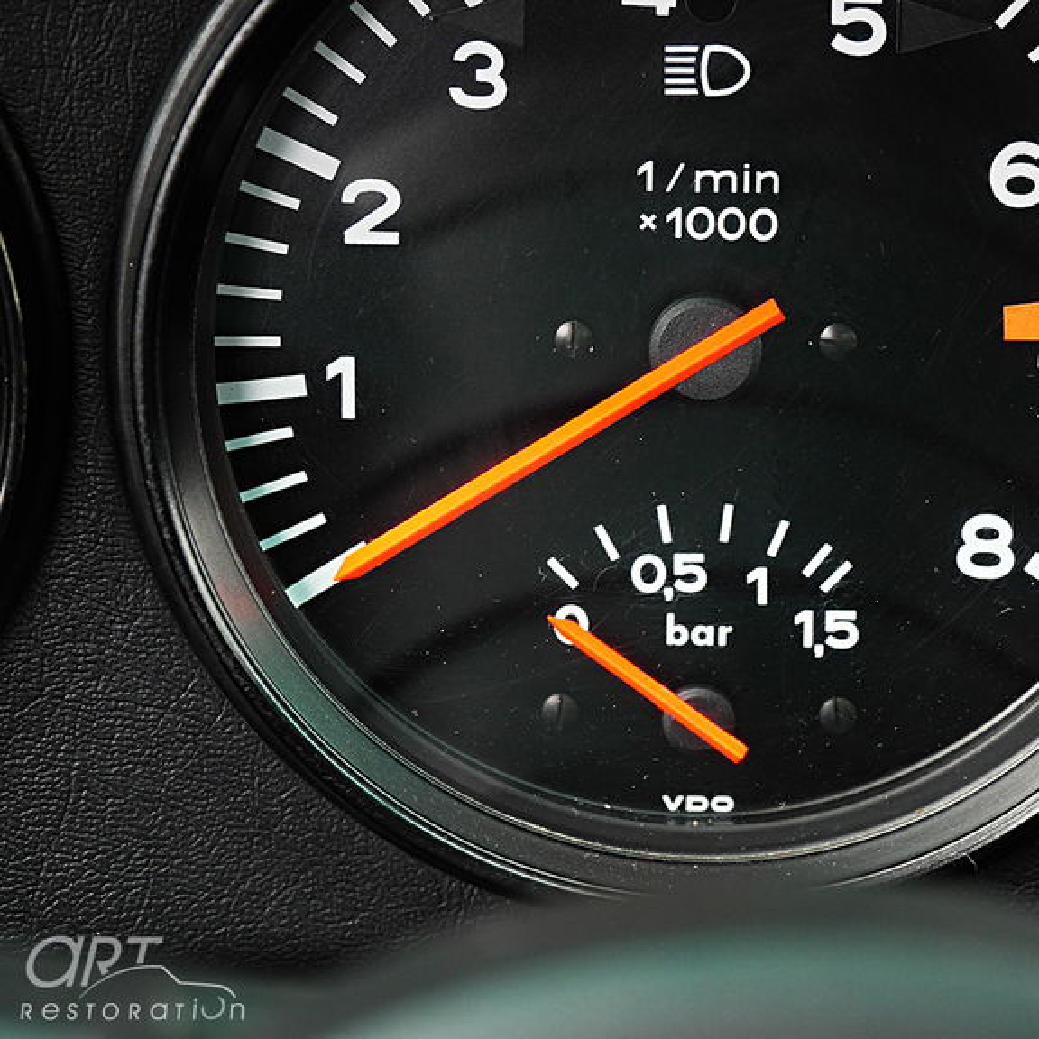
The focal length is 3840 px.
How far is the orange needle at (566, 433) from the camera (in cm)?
42.1
